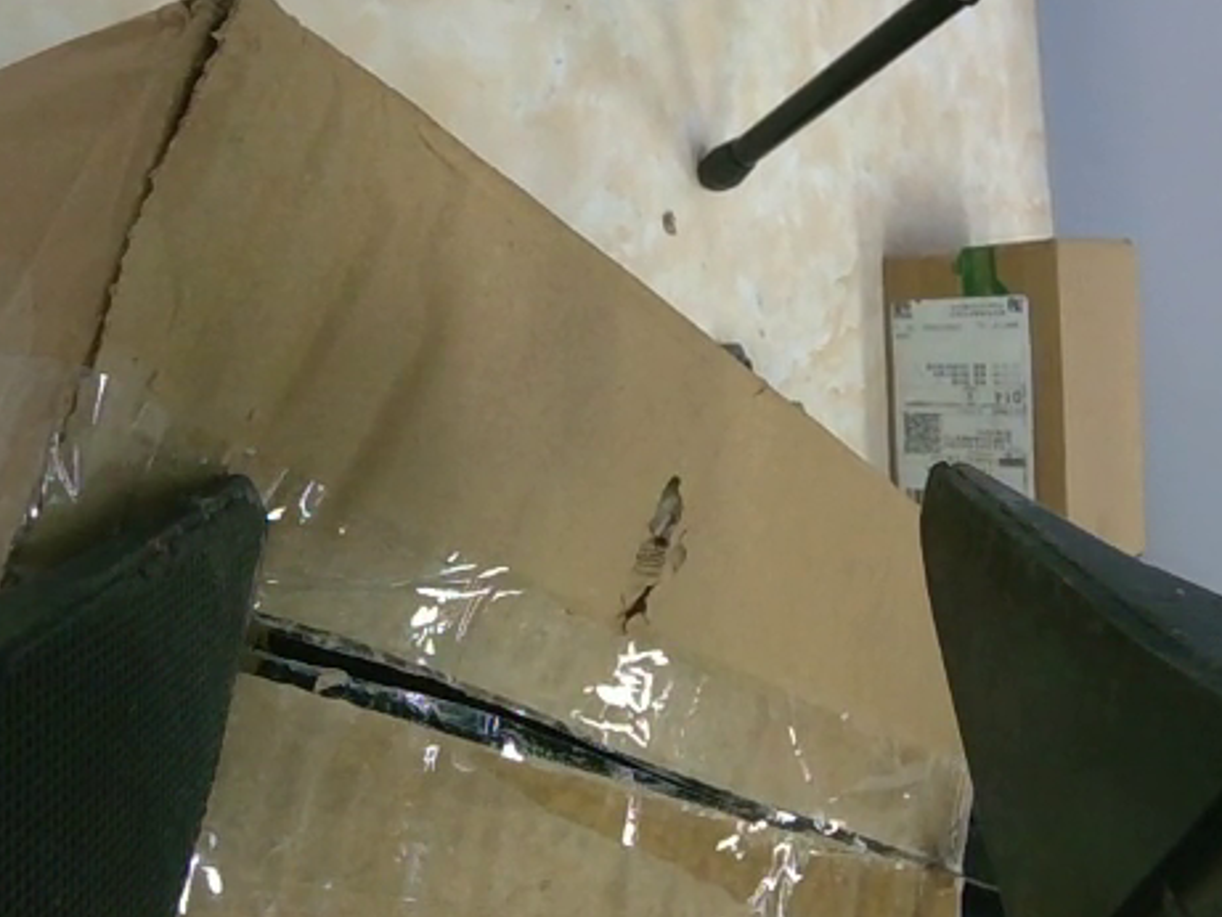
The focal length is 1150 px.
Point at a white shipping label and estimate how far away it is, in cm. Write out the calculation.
Pixel: (958, 337)
Edge pixels: (898, 398), (1030, 395)
Size in pixels = √((1030 − 898)² + (398 − 395)²) = 132 px
Actual size ≈ 6.9 cm
Depth = focal length × actual size / size in pixels = 1150 × 6.9 / 132 = 60.1 cm
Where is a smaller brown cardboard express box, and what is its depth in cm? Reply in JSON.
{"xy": [1045, 292], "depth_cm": 56.5}
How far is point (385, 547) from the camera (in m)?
0.157
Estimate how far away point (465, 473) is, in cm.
16.7
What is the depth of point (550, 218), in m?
0.179
